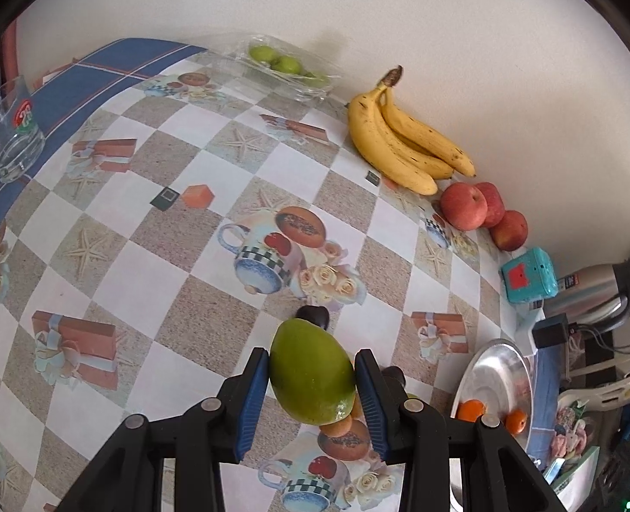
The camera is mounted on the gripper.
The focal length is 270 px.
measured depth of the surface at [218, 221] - 225 millimetres
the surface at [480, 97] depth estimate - 305 millimetres
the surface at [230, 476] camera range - 139 millimetres
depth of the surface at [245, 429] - 65 millimetres
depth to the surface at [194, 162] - 241 millimetres
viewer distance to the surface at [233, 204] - 239 millimetres
